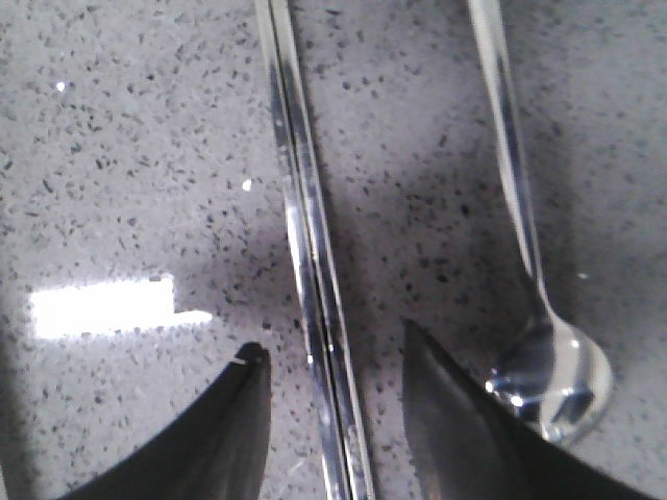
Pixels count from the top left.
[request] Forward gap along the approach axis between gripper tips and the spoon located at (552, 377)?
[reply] Close to 2.9 cm.
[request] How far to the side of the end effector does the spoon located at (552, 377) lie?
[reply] 6.1 cm to the right, roughly.
